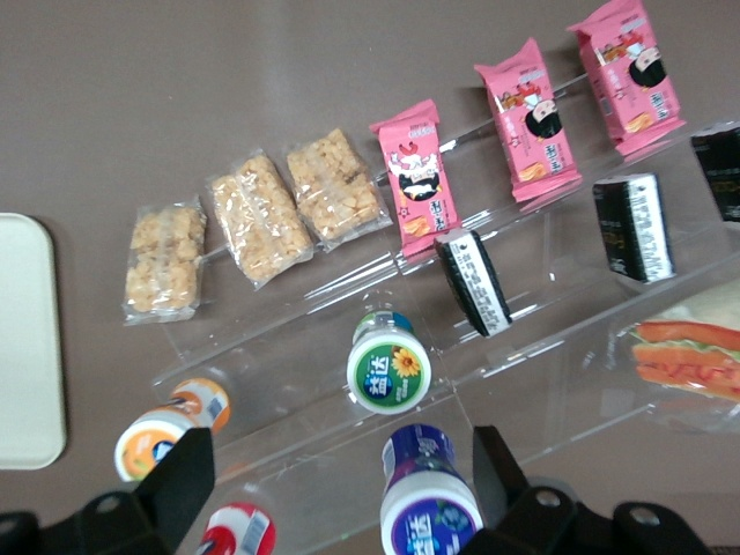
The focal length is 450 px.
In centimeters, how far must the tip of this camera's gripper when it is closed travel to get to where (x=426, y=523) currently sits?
11.6

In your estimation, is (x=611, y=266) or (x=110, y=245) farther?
(x=110, y=245)

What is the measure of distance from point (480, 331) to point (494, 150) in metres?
0.20

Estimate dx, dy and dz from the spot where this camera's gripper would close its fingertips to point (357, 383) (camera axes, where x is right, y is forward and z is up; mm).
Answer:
(-2, 135, -15)

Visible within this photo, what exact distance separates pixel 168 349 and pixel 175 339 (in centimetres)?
1.4

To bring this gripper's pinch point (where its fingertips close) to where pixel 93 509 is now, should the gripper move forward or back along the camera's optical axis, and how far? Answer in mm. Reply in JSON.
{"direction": "back", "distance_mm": 61}

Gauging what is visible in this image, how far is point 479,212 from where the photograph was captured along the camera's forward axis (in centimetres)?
44.1

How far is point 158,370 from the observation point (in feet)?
1.52

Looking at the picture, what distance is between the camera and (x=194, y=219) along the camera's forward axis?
0.42 metres

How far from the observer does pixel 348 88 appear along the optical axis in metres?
0.43

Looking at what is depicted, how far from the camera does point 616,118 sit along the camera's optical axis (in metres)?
0.37

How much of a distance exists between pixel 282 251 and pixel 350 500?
282mm

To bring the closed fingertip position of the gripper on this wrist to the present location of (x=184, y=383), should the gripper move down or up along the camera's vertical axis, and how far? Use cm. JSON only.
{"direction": "down", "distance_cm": 3.3}

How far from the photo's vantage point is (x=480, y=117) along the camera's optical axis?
0.43 metres

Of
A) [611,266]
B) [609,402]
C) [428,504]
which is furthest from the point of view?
[609,402]

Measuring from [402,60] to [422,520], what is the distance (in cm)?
38.7

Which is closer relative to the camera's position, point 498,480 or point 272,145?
point 498,480

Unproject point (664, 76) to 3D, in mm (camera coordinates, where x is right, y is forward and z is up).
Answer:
(239, 364, 166)

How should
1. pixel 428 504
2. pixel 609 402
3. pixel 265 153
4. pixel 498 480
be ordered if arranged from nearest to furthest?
pixel 498 480
pixel 428 504
pixel 265 153
pixel 609 402

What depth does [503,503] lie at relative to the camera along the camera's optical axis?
105 millimetres

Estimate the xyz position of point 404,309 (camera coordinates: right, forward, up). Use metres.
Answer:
(0.029, 0.453, -0.032)

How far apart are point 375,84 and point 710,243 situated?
14.37 inches

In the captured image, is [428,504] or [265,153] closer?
[428,504]

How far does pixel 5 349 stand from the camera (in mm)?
457

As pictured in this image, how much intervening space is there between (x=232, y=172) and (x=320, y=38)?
153 mm

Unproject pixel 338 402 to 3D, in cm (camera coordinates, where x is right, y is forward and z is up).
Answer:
(-3.9, 46.5, -13.0)

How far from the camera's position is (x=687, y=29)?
1.381 ft
